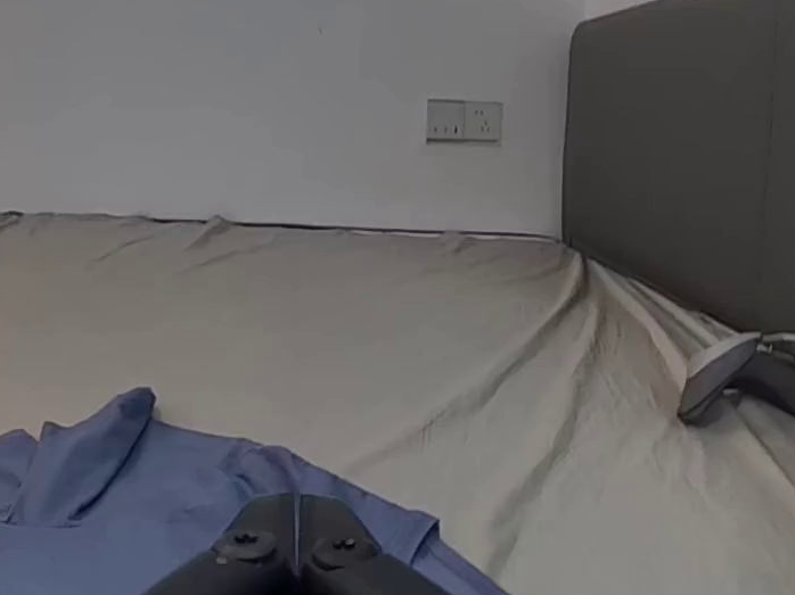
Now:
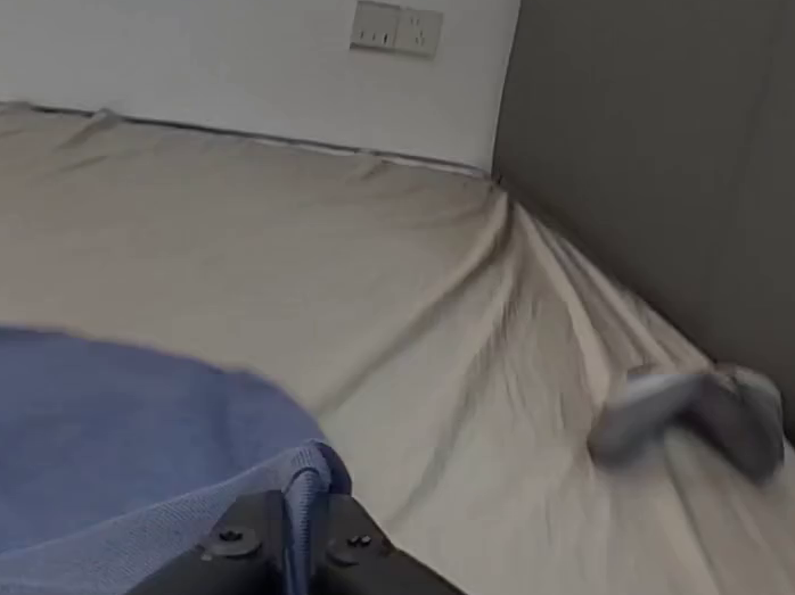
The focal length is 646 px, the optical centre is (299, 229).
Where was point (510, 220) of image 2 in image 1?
[586, 271]
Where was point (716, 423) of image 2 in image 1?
[778, 387]
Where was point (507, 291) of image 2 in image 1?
[594, 320]
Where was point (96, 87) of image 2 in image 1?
[204, 197]
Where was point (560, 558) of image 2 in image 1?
[670, 481]
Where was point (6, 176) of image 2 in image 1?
[151, 273]
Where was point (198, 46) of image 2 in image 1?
[292, 153]
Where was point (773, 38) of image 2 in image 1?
[774, 76]
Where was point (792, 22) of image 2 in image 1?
[786, 60]
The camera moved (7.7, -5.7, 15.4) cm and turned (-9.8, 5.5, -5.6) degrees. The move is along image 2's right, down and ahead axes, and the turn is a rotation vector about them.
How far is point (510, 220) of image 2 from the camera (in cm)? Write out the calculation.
Match in image 1: (586, 271)
Lens distortion: too large to triangulate
Estimated depth ≈ 100.9 cm
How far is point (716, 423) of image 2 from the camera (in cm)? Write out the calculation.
Match in image 1: (778, 387)
Lens distortion: too large to triangulate
Estimated depth ≈ 46.6 cm
